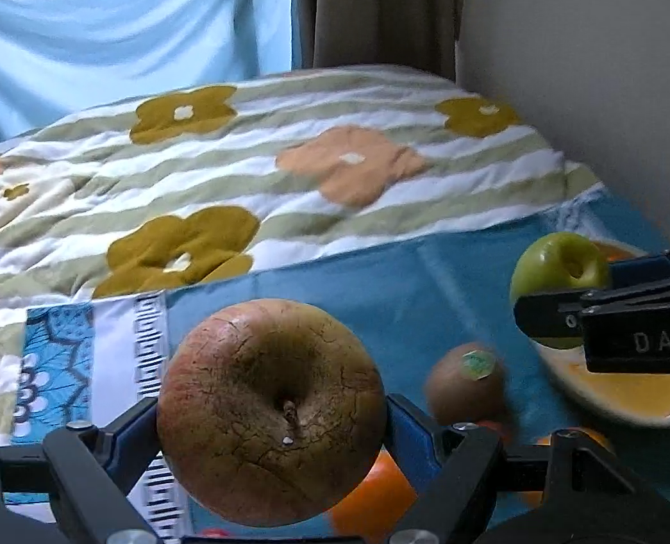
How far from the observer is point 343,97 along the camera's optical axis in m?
1.149

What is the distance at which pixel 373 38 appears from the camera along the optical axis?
4.703 feet

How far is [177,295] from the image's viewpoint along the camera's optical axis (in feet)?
1.307

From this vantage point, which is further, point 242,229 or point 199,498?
point 242,229

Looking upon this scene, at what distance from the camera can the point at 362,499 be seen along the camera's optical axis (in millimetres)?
223

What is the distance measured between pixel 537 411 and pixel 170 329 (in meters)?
0.289

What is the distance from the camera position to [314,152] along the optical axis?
0.954 metres

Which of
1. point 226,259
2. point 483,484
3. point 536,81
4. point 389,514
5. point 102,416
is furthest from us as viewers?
point 536,81

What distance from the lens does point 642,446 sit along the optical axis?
285 mm

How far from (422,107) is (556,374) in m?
0.958

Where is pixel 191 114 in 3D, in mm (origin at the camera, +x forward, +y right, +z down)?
(1095, -344, -393)

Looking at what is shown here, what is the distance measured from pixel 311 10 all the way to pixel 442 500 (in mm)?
1567

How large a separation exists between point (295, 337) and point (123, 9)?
5.024 feet

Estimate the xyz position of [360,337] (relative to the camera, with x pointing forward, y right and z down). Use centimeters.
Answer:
(36.7, 2.0, 5.0)

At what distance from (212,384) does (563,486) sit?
8.7 cm

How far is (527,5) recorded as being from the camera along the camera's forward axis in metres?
1.094

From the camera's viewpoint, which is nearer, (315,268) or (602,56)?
(315,268)

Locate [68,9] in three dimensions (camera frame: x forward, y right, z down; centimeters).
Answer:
(115.5, -79.3, -83.9)

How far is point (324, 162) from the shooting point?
3.035 ft

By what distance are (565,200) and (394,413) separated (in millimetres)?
856

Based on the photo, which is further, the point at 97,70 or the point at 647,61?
the point at 97,70

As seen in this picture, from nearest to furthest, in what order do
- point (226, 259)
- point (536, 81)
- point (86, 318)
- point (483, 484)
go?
1. point (483, 484)
2. point (86, 318)
3. point (226, 259)
4. point (536, 81)

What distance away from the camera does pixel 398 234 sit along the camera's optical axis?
2.591ft
